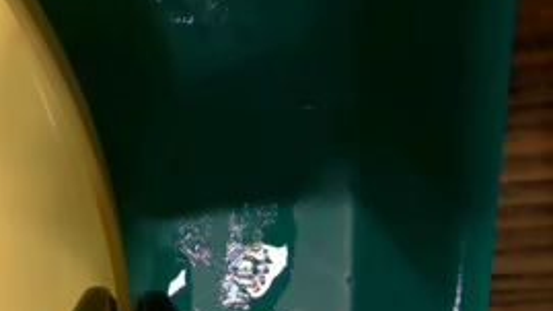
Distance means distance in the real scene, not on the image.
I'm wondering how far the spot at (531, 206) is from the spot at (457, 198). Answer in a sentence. The spot at (457, 198) and the spot at (531, 206) sit about 11 mm from each other.
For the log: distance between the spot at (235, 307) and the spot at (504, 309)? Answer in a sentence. A straight line from the spot at (235, 307) to the spot at (504, 309) would be 43 mm long.
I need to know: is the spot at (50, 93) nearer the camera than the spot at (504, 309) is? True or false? true
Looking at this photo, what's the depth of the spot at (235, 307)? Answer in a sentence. Looking through the camera, the spot at (235, 307) is about 121 mm away.
